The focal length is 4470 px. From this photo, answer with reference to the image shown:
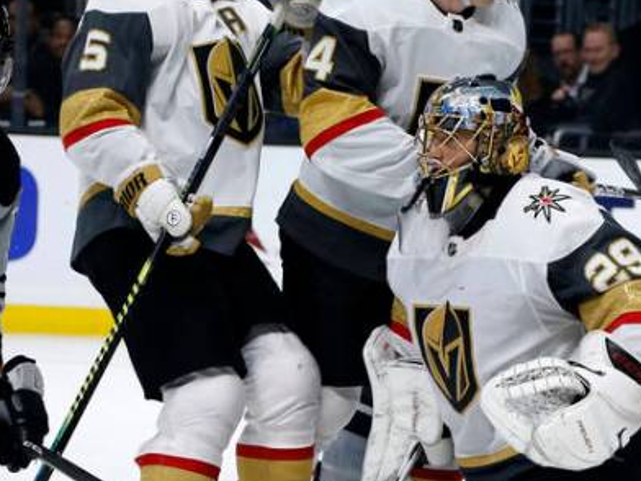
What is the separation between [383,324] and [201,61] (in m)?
0.63

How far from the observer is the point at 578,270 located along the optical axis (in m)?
6.16

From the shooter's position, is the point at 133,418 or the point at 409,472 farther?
the point at 133,418

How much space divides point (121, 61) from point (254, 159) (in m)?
0.43

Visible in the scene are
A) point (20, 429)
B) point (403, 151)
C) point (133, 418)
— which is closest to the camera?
point (20, 429)

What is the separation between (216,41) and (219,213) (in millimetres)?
293

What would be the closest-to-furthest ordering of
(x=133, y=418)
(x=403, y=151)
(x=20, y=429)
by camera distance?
(x=20, y=429)
(x=403, y=151)
(x=133, y=418)

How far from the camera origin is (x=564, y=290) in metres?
6.20

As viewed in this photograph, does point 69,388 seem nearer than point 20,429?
No

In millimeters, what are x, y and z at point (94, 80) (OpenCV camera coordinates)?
(-354, -249, 7007)

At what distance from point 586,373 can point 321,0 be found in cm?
172

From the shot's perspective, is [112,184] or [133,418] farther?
[133,418]

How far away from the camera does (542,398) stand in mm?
6004

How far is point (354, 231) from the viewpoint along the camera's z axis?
7.46 m

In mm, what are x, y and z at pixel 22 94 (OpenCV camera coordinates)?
(-1035, -508, 15563)

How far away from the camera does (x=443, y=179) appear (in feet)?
21.1

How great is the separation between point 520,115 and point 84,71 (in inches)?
34.6

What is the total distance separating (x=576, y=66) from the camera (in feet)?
51.3

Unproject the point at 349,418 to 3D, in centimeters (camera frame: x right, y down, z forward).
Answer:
(5, 30, 751)

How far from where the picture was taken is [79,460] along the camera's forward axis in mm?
10539

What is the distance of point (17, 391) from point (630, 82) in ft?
30.6

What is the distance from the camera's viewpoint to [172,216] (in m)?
6.74

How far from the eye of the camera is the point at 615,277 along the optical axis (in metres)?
6.10
